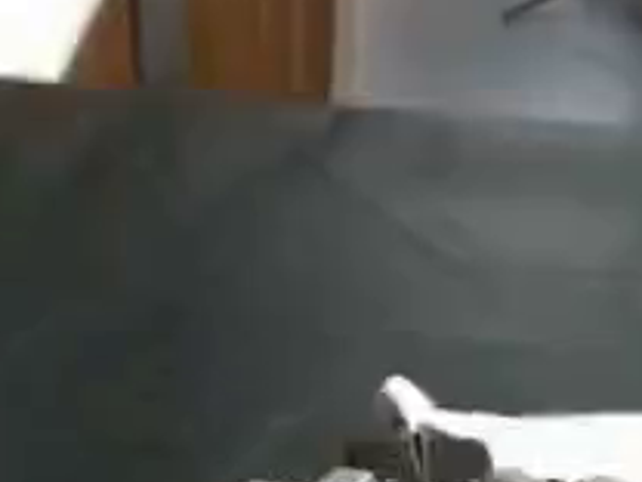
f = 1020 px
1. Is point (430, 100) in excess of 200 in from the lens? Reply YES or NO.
NO
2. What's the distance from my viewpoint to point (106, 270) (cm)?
Roughly 32.4 cm.
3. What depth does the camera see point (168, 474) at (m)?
0.265 m, roughly.
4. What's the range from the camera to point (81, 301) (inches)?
It's about 12.3 in away.
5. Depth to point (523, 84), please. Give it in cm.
About 220.5 cm from the camera.
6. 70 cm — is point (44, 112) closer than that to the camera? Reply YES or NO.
YES
